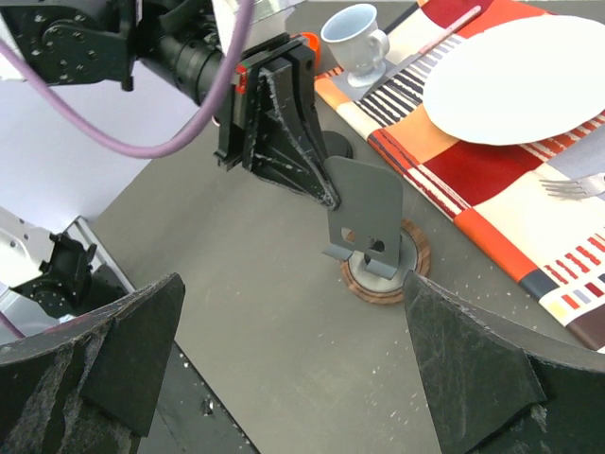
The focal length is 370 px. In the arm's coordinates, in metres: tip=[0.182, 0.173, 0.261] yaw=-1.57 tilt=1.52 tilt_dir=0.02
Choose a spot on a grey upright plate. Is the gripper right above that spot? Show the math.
Grey upright plate: pixel (368, 211)
Going straight down, the gripper lands at: (412, 404)
Gap right in the image ≈ 0.012 m (measured in the arm's xy plane; from this camera angle, the point appears left of the landing spot)
Gap up in the image ≈ 0.115 m
Image right, in the arm's axes = (cos(yaw), sin(yaw)) = (cos(-1.57), sin(-1.57)) = (0.001, -1.000)
Image up, in the arm's axes = (-sin(yaw), cos(yaw)) = (1.000, 0.001)
Move = gap right × image right + gap up × image up = 0.012 × (0.001, -1.000) + 0.115 × (1.000, 0.001) = (0.115, -0.012) m
Goal = tip + move = (0.182, 0.173) + (0.115, -0.012) = (0.297, 0.161) m
Distance to move = √(0.115² + (-0.012)²) = 0.116 m
Lined up (within 0.02 m)? 0.116 ≥ 0.02, so no
